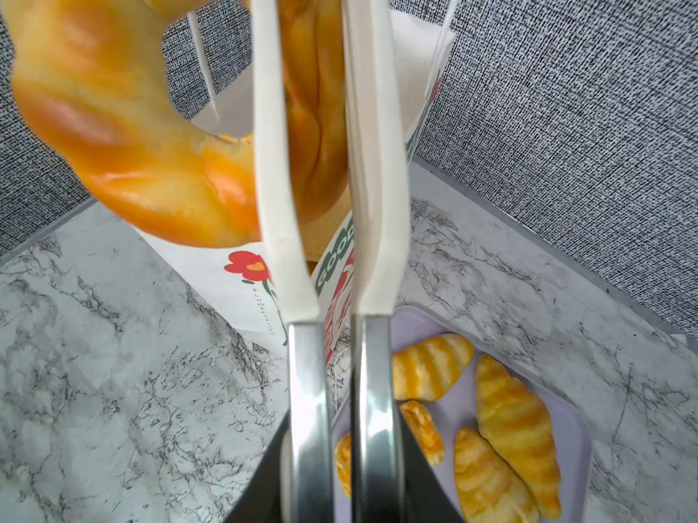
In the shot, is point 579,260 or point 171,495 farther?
point 579,260

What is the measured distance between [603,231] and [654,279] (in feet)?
0.311

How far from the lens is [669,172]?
342 mm

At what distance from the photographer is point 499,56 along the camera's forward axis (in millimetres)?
372

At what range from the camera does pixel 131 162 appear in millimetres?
84

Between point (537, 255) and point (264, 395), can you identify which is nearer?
point (264, 395)

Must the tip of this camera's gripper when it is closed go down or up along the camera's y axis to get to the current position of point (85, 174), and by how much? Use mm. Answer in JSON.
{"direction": "up", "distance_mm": 71}

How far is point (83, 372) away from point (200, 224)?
38.2 cm

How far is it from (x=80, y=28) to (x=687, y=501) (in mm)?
607

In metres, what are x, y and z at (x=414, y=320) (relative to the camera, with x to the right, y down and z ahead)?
(0.086, 0.073, 0.393)

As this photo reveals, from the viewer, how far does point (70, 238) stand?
401 millimetres

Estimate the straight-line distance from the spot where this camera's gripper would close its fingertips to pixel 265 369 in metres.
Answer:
0.289

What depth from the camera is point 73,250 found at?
1.294ft

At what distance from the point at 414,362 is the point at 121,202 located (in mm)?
314

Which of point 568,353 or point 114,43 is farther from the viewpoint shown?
point 568,353

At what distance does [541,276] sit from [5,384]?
689 millimetres

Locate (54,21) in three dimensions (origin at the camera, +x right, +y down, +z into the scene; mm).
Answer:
(-76, -58, 73)

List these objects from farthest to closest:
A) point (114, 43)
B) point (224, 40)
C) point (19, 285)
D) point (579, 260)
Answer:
point (224, 40) > point (579, 260) > point (19, 285) > point (114, 43)

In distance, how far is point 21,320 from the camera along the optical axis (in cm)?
35.5

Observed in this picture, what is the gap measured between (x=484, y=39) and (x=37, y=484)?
0.685 metres

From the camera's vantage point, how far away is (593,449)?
1.133 ft

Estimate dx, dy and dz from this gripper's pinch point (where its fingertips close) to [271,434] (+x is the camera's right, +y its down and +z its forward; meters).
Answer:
(-0.084, 0.132, 0.235)

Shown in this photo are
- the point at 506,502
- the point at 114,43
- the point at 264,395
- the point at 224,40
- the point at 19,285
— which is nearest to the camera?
the point at 114,43

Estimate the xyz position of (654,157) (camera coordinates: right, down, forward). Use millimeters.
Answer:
(355, -114, 341)

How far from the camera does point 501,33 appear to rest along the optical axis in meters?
0.355

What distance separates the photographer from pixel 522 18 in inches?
13.12

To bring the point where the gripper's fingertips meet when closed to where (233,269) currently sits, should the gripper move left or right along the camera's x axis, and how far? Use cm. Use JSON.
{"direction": "left", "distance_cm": 6.8}
